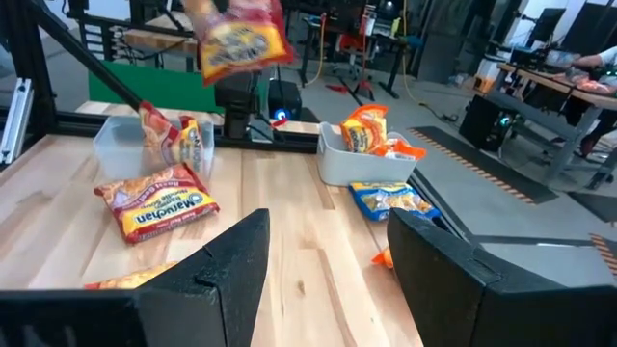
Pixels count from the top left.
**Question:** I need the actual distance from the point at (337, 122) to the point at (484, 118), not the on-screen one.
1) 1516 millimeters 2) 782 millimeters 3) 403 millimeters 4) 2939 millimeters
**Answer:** 1

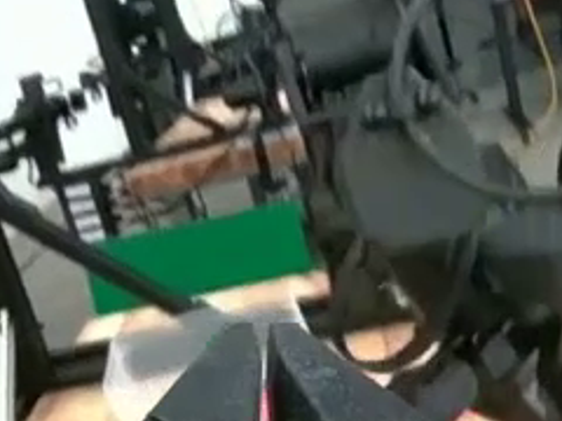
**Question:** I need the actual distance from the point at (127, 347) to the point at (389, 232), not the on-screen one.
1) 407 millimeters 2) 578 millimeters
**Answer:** 1

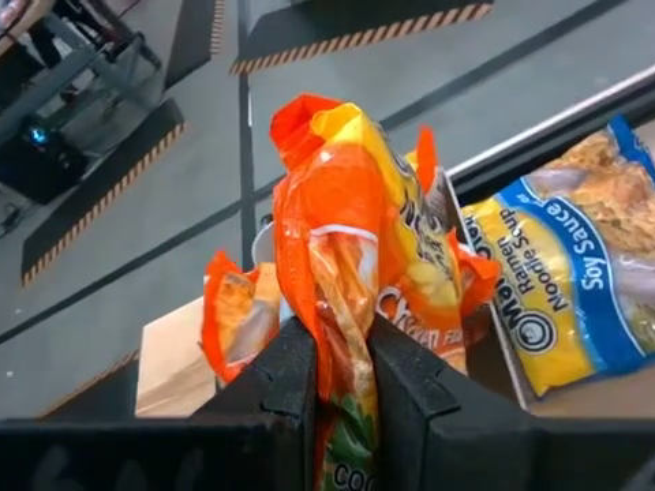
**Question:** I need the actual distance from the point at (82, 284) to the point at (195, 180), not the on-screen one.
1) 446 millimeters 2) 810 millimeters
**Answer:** 2

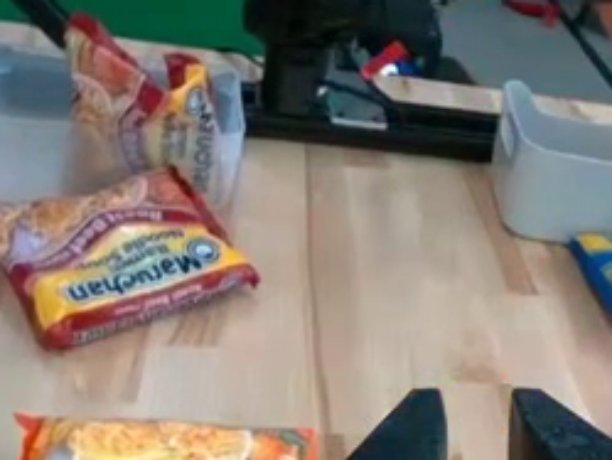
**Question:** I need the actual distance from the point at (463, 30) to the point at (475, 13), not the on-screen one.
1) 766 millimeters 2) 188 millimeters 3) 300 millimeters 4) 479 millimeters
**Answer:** 3

